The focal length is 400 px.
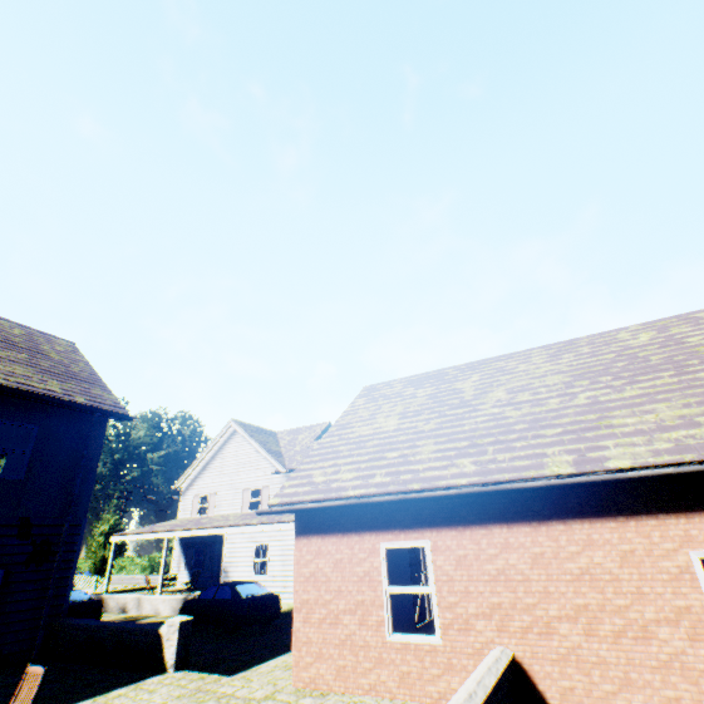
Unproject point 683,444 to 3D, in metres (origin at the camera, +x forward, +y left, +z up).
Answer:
(6.29, -5.21, -1.47)

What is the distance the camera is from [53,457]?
12.6 meters

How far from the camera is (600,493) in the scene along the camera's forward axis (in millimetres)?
6548

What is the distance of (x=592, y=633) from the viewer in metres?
6.02

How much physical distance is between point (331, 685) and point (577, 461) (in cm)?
607

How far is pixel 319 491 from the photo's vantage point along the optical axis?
9.01 meters

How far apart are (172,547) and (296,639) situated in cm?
4348

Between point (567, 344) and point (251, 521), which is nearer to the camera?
point (567, 344)

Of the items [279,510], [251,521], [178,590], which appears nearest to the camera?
[279,510]

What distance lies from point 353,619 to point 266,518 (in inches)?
632

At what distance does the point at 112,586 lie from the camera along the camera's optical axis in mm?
49668

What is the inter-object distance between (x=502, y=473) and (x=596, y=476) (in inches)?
58.8

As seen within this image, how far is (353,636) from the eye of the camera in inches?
302

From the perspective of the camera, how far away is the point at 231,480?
2992 cm

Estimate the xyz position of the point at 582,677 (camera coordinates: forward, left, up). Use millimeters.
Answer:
(5911, -3370, -4747)

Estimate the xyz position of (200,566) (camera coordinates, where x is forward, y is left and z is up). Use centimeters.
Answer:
(2894, 1077, -1531)

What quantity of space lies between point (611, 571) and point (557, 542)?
2.55 feet

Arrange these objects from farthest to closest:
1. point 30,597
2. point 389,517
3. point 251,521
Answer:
1. point 251,521
2. point 30,597
3. point 389,517

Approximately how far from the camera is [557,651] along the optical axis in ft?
20.2

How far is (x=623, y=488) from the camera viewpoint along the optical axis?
21.1 ft

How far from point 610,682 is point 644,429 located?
3.82m

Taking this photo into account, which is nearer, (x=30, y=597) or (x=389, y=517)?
(x=389, y=517)

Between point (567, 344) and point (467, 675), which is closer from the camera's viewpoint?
point (467, 675)
